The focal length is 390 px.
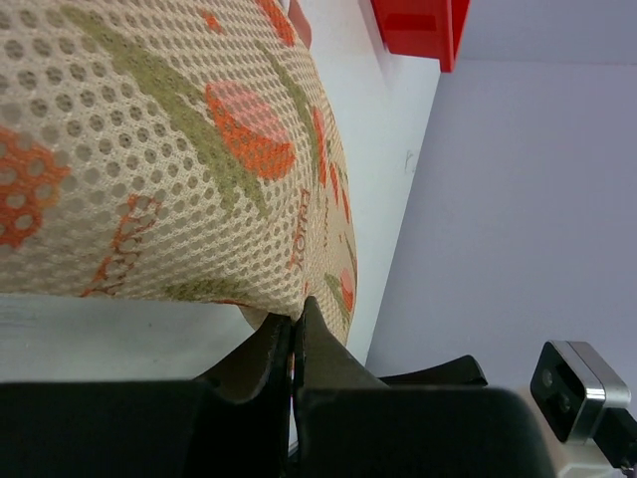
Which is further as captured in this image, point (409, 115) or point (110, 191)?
point (409, 115)

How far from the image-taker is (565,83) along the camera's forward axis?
753mm

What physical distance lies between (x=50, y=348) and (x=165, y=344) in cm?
6.7

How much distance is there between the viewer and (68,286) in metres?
0.068

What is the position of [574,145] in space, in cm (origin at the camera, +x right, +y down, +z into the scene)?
(48.7, -19.0, 72.8)

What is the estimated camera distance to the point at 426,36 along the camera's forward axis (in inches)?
15.35

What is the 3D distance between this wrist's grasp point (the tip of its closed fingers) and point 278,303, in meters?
0.043

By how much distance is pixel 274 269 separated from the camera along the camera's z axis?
0.099 meters

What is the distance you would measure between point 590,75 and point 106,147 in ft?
3.071

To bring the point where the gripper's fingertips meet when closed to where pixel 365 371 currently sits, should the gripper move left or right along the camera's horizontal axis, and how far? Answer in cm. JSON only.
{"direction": "right", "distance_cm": 1.8}

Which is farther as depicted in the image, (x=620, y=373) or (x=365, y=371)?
(x=620, y=373)

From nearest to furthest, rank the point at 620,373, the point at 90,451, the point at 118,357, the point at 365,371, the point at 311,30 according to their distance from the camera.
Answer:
the point at 90,451
the point at 365,371
the point at 118,357
the point at 311,30
the point at 620,373

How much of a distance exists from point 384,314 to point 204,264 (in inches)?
28.81

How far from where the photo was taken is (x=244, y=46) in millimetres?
93

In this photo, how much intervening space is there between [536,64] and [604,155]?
22.2cm

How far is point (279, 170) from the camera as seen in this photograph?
95 mm

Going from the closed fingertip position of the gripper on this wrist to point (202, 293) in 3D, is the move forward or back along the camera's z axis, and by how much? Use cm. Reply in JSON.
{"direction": "back", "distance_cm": 6.0}

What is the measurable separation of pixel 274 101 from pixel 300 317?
0.212ft

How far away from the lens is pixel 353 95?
39.7 centimetres

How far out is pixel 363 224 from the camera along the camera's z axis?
54.8 centimetres

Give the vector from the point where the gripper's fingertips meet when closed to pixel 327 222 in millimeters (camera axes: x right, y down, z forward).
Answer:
(12, -33, 2)

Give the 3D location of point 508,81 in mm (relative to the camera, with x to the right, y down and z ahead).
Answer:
(389, -338, 789)

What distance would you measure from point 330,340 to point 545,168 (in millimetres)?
785

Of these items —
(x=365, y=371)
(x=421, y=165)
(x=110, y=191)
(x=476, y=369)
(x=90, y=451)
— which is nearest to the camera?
(x=90, y=451)

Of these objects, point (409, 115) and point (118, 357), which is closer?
point (118, 357)

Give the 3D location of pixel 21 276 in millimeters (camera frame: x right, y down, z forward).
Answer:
(-47, 5, 62)

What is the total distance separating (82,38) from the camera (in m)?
0.060
